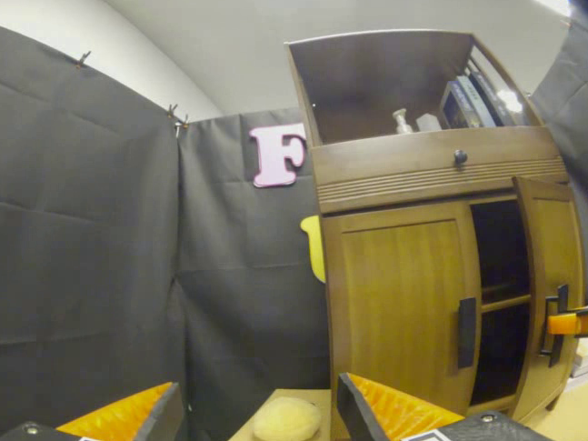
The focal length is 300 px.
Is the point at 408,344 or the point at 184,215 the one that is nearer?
the point at 408,344

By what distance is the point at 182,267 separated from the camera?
110.6cm

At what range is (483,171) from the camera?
0.442 m

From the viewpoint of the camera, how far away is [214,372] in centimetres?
101.6

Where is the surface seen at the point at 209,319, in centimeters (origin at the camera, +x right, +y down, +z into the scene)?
(-32.8, 44.7, 105.6)

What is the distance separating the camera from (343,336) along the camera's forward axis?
18.08 inches

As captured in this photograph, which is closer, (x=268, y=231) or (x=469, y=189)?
(x=469, y=189)

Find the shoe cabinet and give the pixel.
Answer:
[437,269]

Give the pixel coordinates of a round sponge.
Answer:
(287, 422)

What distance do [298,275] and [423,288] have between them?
2.147 ft

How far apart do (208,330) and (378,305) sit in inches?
32.85

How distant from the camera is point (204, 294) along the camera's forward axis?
42.49 inches

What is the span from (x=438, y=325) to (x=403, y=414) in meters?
0.389

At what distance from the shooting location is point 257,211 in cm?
111.4

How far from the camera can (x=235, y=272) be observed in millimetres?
1083

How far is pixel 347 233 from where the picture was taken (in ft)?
1.650

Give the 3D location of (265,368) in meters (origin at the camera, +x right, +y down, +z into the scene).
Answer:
(-0.093, 0.658, 1.003)

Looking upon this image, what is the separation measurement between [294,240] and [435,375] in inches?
30.06

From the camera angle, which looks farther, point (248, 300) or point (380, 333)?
point (248, 300)
